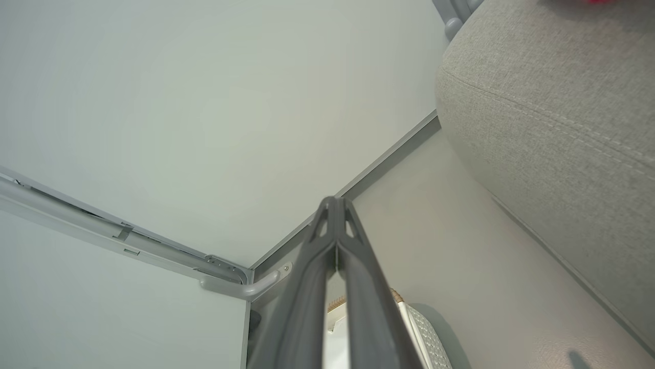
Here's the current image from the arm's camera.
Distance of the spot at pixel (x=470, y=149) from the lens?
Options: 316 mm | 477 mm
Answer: 316 mm
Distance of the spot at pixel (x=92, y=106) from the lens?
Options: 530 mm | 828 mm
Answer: 530 mm
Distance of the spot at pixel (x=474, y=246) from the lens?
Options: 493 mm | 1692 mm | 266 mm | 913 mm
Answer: 493 mm
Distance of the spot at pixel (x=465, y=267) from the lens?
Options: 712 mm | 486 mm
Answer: 486 mm
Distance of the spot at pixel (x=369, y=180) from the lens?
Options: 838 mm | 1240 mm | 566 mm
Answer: 838 mm
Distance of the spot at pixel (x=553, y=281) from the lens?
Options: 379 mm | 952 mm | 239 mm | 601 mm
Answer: 379 mm
